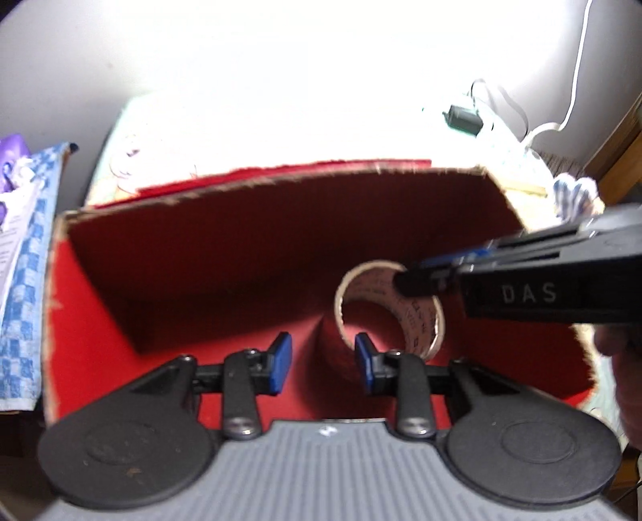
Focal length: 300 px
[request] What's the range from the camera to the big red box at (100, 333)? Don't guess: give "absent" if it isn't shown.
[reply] 145mm
